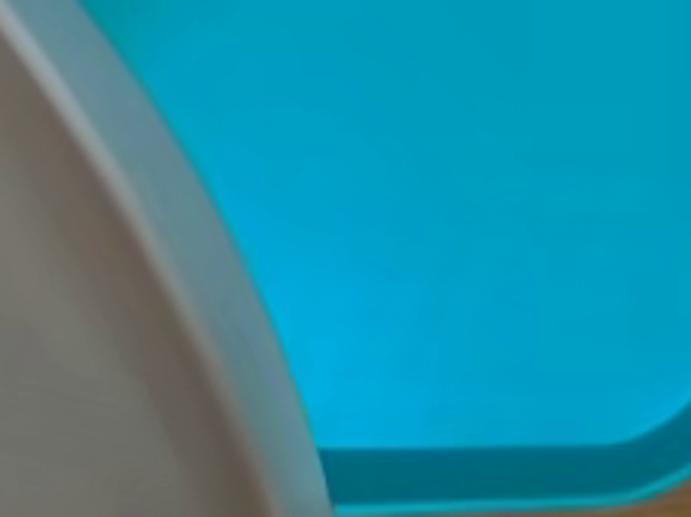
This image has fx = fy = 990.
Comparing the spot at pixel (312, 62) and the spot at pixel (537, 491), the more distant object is the spot at pixel (537, 491).
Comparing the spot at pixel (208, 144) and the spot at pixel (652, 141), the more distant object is the spot at pixel (652, 141).
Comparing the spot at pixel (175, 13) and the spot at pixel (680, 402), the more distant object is the spot at pixel (680, 402).
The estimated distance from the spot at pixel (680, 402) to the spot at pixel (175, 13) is 22.2 cm.
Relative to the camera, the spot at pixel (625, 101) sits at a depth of 25.8 cm.
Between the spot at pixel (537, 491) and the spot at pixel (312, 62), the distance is 16.8 cm.
